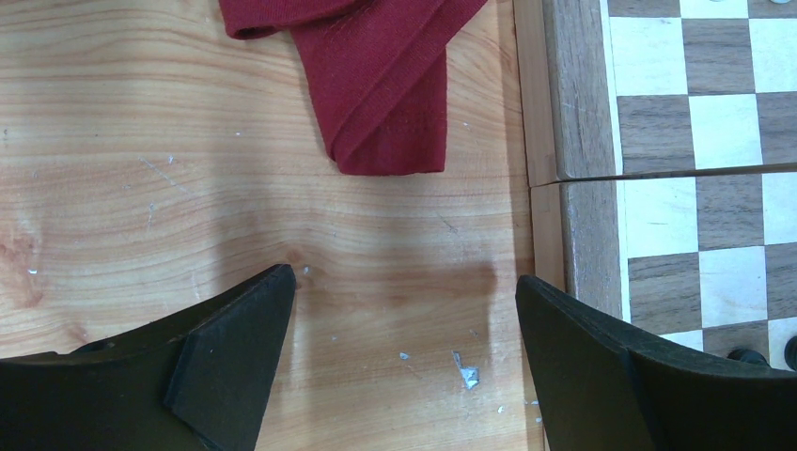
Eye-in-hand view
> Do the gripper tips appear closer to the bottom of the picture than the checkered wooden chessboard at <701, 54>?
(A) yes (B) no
(A)
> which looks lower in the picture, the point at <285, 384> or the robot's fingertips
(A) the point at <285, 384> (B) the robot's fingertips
(A)
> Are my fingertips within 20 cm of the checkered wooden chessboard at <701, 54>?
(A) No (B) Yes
(B)
